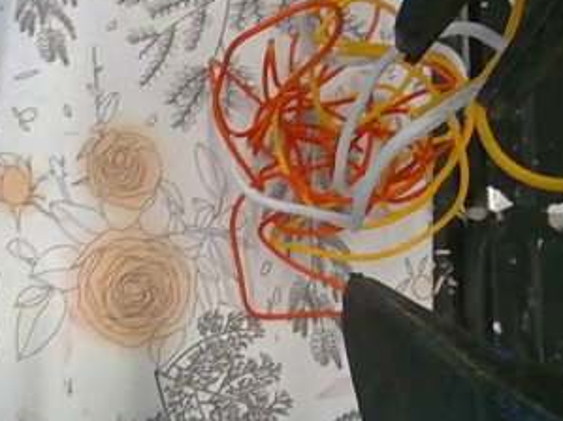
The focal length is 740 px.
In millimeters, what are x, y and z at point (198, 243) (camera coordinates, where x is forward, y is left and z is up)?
(255, 29, -11)

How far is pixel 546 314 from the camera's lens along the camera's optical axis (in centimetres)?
29.3

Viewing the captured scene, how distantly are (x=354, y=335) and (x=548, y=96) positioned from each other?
0.643 ft

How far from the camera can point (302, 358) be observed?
0.852 feet

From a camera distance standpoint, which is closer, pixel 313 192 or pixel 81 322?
pixel 81 322

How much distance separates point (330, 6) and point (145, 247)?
0.375 feet

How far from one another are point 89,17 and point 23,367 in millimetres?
124

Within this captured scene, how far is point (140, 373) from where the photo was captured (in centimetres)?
24.3

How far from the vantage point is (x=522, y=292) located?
0.960 ft

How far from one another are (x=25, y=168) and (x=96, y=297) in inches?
1.99

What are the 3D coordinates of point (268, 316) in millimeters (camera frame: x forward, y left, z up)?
(258, 5, -37)

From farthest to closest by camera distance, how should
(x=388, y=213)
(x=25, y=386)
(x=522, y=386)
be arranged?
(x=388, y=213), (x=25, y=386), (x=522, y=386)

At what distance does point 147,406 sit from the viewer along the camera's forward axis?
9.51 inches

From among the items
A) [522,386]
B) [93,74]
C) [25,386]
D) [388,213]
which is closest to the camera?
[522,386]

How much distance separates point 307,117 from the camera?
0.269 metres

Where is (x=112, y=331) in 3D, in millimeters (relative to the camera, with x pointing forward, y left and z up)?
(242, 57, -41)

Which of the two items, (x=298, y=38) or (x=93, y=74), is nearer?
(x=93, y=74)

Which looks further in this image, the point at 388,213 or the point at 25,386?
the point at 388,213

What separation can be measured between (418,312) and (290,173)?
13.9 centimetres

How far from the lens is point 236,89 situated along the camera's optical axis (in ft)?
0.879

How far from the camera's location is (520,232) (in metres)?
0.296

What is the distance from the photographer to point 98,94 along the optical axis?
0.830 ft

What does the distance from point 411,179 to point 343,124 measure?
1.19 inches
